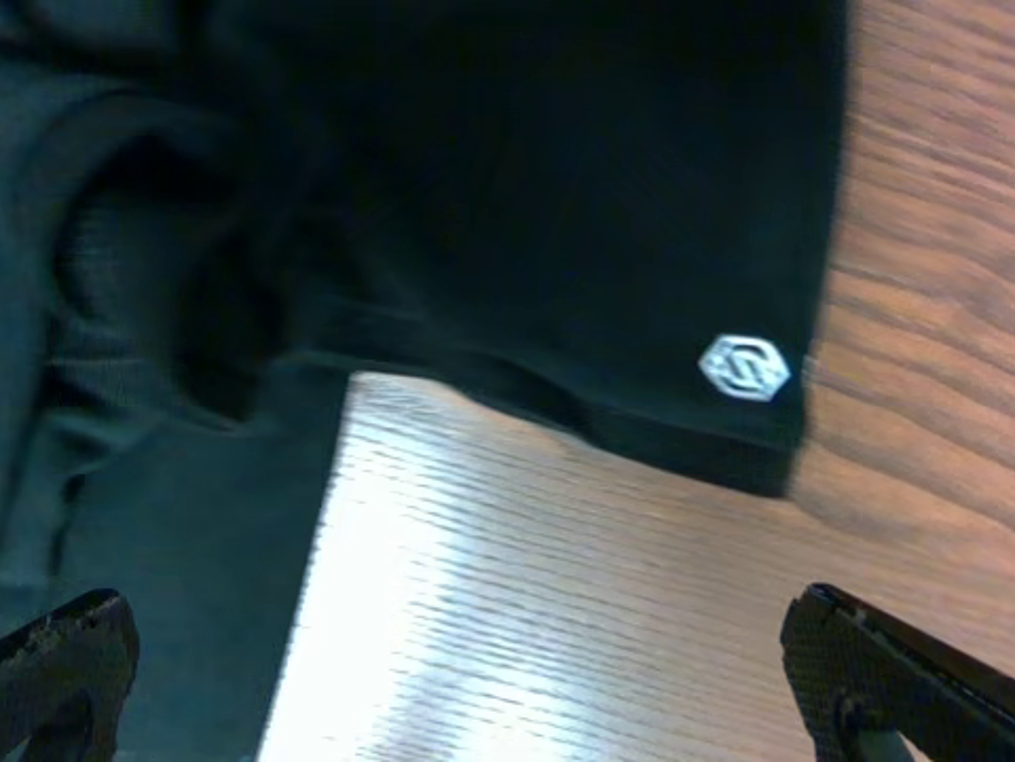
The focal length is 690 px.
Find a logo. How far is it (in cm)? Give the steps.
Location: (745, 369)
Opposite edges: (716, 338), (773, 395)
Span in the image = √((773 − 716)² + (395 − 338)²) = 81 px
Real span ≈ 2.1 cm
Depth = focal length × real span ÷ span in the image = 690 × 2.1 ÷ 81 = 17.9 cm
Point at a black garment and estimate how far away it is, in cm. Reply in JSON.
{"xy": [172, 208], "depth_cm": 12.4}
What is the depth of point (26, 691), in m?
0.071
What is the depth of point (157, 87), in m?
0.135
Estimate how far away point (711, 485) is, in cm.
19.8
